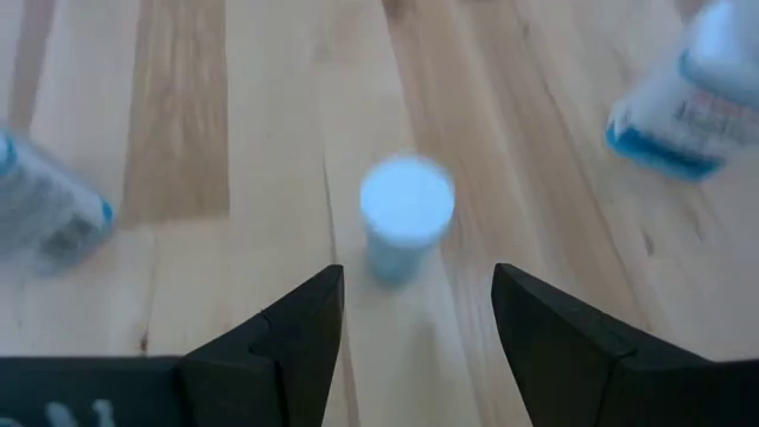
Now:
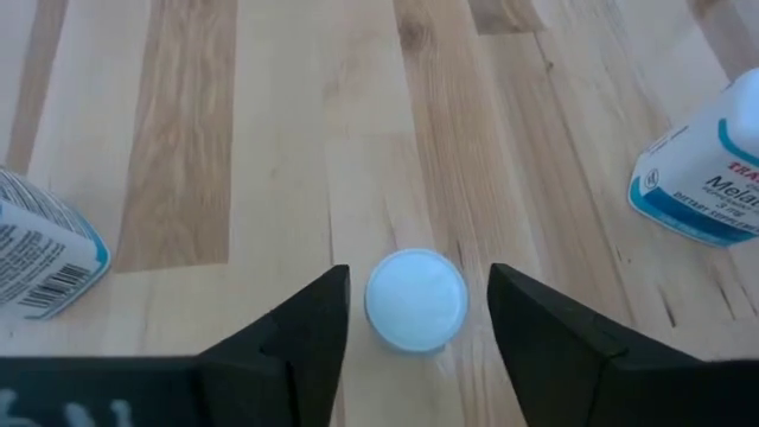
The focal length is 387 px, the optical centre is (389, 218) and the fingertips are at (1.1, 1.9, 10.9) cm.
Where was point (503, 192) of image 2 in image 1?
[489, 144]
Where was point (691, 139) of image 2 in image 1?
[657, 76]
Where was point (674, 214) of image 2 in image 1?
[647, 149]
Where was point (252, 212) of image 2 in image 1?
[250, 169]
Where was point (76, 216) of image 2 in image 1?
[80, 179]
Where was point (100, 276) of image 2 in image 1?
[106, 234]
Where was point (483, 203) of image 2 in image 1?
[470, 154]
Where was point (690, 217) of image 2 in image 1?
[661, 151]
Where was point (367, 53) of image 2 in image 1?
[352, 18]
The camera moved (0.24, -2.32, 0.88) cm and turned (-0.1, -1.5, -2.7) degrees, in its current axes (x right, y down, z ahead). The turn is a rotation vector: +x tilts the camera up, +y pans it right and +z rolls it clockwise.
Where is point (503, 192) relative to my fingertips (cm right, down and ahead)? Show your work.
Same point in image 1: (489, 144)
Lens distortion: small
With the camera's turn undone = (489, 144) rotated by (0.1, 1.5, 2.7) degrees = (503, 148)
Parallax in y = 148 - 192 = -44 px
Pixels from centre = 148 - 218 = -70 px
Depth = (focal length * move down - pixels from centre * move ahead) / parallax = (387 * (-2.32) - (-70) * 0.88) / (-44) = (-897.84 - (-61.6)) / (-44) = -836.24 / (-44) = 19.0 cm
Right of the camera = (x - centre x) * depth / focal length = (503 - 389) * 19.0 / 387 = 5.6 cm
Down from the camera = (y - centre y) * depth / focal length = (192 - 218) * 19.0 / 387 = -1.3 cm
From the fingertips = (right, down, depth) - fingertips = (5.6, -1.3, 19.0) - (1.1, 1.9, 10.9) = (4.5, -3.2, 8.1) cm
Between the fingers? no
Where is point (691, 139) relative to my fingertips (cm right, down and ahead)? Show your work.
Same point in image 1: (657, 76)
Lens distortion: small
With the camera's turn undone = (657, 76) rotated by (0.1, 1.5, 2.7) degrees = (679, 86)
Parallax in y = 86 - 139 = -53 px
Pixels from centre = 86 - 218 = -132 px
Depth = (focal length * move down - pixels from centre * move ahead) / parallax = (387 * (-2.32) - (-132) * 0.88) / (-53) = (-897.84 - (-116.16)) / (-53) = -781.68 / (-53) = 14.7 cm
Right of the camera ≈ 11.6 cm
Down from the camera ≈ -3.1 cm
From the fingertips = (right, down, depth) - fingertips = (11.6, -3.1, 14.7) - (1.1, 1.9, 10.9) = (10.5, -5.0, 3.8) cm
Between the fingers? no
